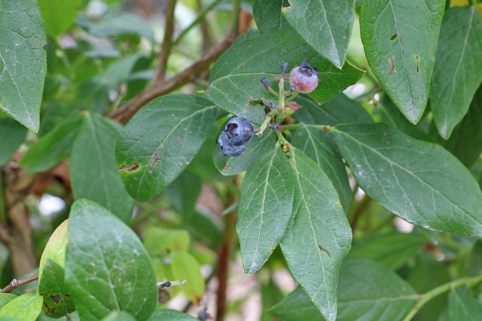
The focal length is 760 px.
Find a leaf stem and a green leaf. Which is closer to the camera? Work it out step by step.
Leaf stem: pixel (308, 125), depth ~ 26.1 cm
Green leaf: pixel (267, 63), depth ~ 23.7 cm
Comparison: 23.7 < 26.1
Closer to the camera: green leaf
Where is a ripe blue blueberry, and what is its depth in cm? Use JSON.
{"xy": [235, 136], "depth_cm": 22.8}
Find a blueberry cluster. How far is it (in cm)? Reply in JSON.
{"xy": [243, 124], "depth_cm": 22.8}
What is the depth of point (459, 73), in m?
0.261
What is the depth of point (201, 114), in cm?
25.8
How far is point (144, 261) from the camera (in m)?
0.202
